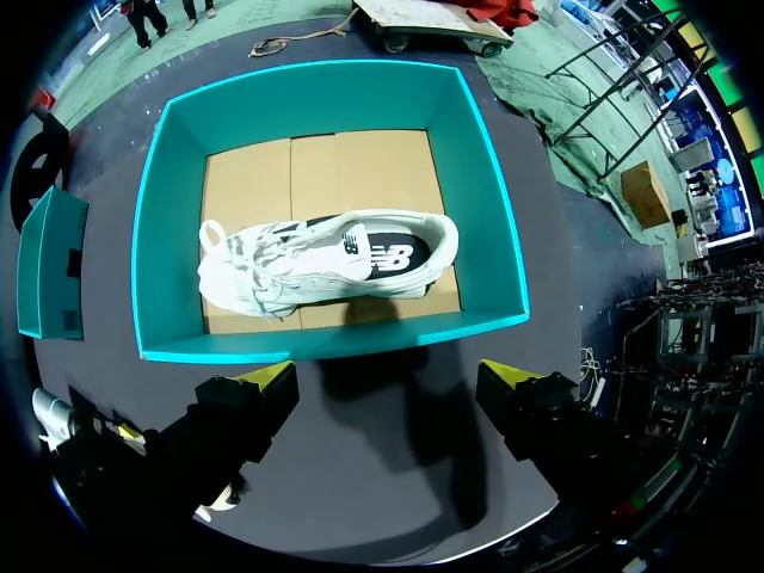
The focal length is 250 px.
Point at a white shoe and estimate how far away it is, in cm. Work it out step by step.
Position in the image: (324, 263)
Endpoints: (325, 218), (331, 300)
Size in pixels = √((331 − 325)² + (300 − 218)²) = 82 px
Physical size ≈ 7.5 cm
Depth = focal length × physical size ÷ size in pixels = 250 × 7.5 ÷ 82 = 22.9 cm
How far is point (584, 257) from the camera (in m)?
1.350
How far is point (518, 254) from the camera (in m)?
0.208
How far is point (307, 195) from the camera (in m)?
0.316
